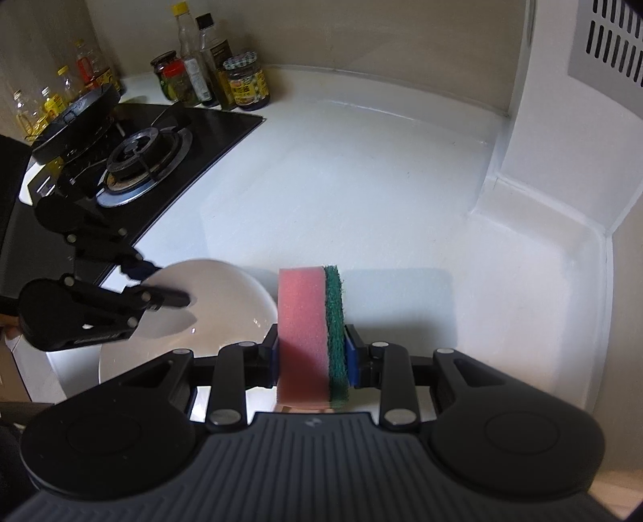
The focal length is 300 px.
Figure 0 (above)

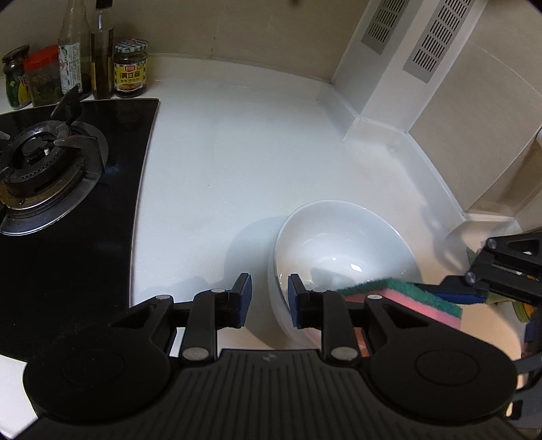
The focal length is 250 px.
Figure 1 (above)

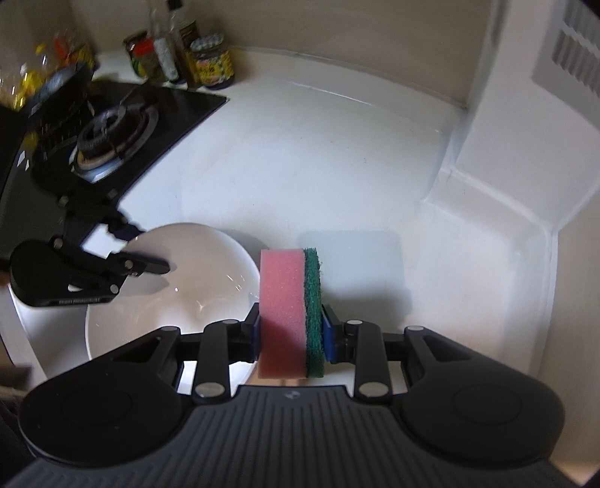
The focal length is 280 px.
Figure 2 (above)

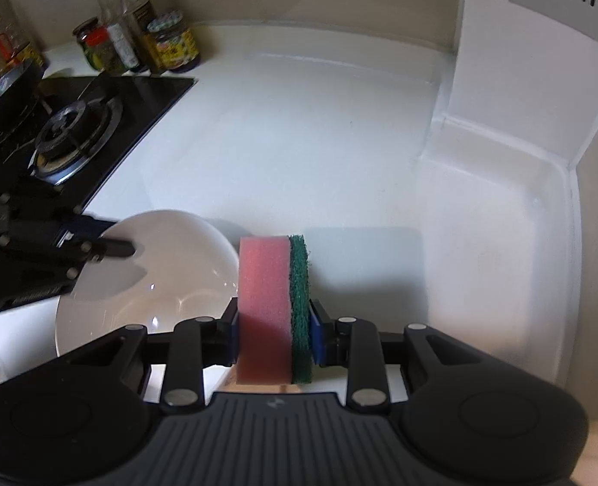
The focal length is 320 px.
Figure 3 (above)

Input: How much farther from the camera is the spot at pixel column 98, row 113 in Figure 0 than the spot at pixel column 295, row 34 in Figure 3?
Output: 133 millimeters
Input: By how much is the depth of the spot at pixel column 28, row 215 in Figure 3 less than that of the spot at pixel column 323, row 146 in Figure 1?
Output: 208 millimeters
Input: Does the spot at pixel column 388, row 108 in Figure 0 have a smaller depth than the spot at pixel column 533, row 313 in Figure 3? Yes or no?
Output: no
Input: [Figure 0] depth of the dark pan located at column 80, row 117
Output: around 465 millimeters
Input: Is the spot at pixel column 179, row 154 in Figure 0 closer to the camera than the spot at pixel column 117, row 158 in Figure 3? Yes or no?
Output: no
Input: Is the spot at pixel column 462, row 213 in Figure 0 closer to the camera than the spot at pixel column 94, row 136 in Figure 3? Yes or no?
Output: yes
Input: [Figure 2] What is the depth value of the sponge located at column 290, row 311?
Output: around 126 millimeters
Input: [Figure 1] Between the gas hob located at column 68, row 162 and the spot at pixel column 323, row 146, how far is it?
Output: around 368 millimeters
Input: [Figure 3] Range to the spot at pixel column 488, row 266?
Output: around 235 millimeters
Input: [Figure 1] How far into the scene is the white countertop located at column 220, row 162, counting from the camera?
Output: around 308 millimeters
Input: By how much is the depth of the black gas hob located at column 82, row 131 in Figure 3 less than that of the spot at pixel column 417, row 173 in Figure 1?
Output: 80 millimeters
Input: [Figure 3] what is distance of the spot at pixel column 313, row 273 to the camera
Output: around 255 millimeters
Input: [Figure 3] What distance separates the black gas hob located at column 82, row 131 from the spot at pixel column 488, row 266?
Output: around 495 millimeters
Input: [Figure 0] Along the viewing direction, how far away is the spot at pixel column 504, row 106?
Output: around 287 millimeters
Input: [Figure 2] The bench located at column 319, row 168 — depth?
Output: around 312 millimeters
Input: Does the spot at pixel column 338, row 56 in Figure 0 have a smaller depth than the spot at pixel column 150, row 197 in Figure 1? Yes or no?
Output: no
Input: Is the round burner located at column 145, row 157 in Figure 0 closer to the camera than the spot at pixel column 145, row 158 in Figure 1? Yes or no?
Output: no
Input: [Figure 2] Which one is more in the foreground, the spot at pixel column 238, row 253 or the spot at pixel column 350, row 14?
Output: the spot at pixel column 238, row 253
